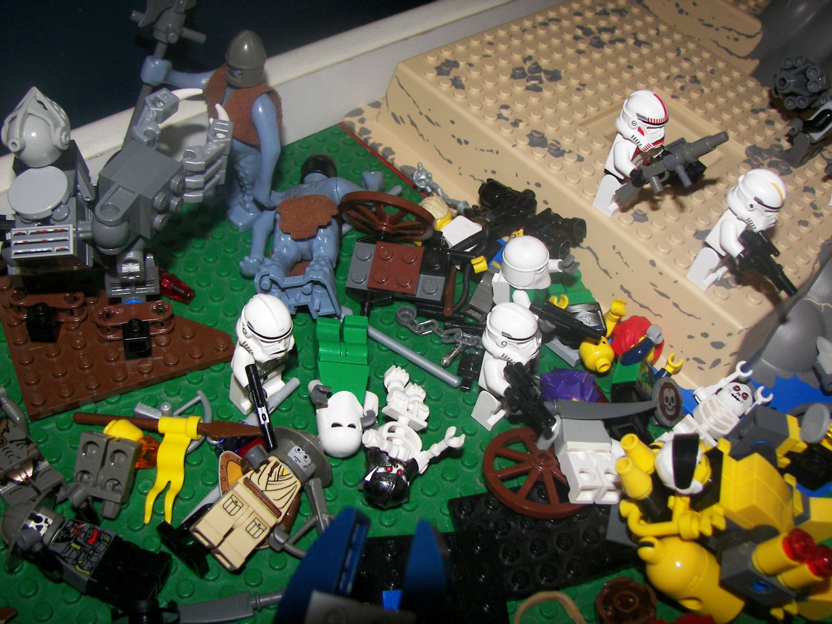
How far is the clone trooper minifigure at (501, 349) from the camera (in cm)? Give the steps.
Edge pixels: (515, 290), (498, 422)
Actual size ≈ 3.9 cm
Apparent size = √((515 − 498)² + (422 − 290)²) = 133 px
Focal length ≈ 860 px
Depth = focal length × actual size / apparent size = 860 × 3.9 / 133 = 25.2 cm
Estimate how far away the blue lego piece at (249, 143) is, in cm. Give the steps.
Edge pixels: (146, 59), (252, 227)
Actual size ≈ 6.5 cm
Apparent size = √((252 − 146)² + (227 − 59)²) = 199 px
Depth = focal length × actual size / apparent size = 860 × 6.5 / 199 = 28.1 cm
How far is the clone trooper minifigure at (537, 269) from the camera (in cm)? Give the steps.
Edge pixels: (492, 294), (578, 264)
Actual size ≈ 3.0 cm
Apparent size = √((578 − 492)² + (294 − 264)²) = 91 px
Depth = focal length × actual size / apparent size = 860 × 3.0 / 91 = 28.4 cm
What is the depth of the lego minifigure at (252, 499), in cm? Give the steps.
Edge pixels: (319, 442), (218, 561)
Actual size ≈ 4.2 cm
Apparent size = √((319 − 218)² + (561 − 442)²) = 156 px
Depth = focal length × actual size / apparent size = 860 × 4.2 / 156 = 23.2 cm
